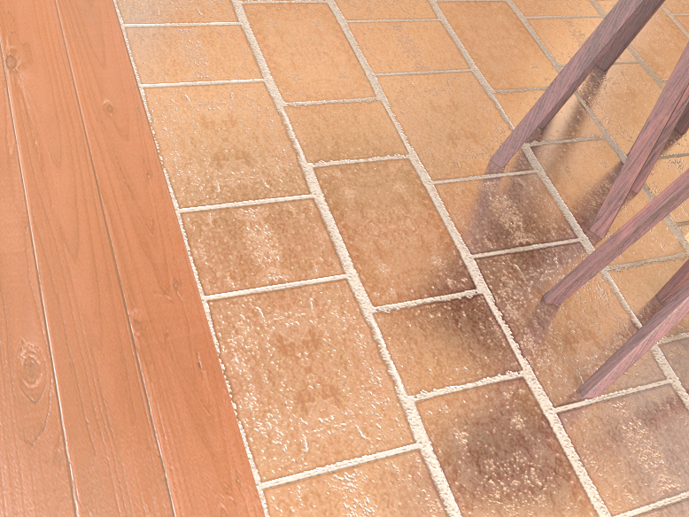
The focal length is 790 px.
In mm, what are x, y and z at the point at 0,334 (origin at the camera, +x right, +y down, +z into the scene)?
(-810, 178, 1843)

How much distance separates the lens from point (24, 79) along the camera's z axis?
7.73ft

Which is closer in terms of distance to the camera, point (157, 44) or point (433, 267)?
point (433, 267)

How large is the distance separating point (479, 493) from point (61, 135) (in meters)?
1.51

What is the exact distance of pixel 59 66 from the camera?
242 centimetres

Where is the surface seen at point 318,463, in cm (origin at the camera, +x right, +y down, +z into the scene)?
(-6, 48, 184)

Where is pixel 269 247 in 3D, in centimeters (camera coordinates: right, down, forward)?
(-21, -3, 219)

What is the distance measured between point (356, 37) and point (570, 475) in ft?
5.63

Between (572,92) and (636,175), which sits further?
(572,92)

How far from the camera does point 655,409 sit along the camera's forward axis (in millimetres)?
2182

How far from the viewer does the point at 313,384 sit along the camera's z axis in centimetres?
197

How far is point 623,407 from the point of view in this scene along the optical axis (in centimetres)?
216

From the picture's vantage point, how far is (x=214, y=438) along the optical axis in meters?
1.82

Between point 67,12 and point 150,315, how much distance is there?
1.22 meters

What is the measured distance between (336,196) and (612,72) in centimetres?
147

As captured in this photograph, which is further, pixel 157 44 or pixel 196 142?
pixel 157 44

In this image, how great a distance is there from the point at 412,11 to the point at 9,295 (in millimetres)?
1915

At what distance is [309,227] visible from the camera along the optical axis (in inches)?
89.6

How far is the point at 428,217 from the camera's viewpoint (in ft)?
7.93

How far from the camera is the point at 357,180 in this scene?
2.44 meters

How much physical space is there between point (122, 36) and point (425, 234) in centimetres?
120

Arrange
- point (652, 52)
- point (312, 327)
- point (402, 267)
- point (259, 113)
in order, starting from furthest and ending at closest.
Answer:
point (652, 52), point (259, 113), point (402, 267), point (312, 327)

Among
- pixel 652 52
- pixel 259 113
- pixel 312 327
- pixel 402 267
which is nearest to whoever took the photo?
pixel 312 327
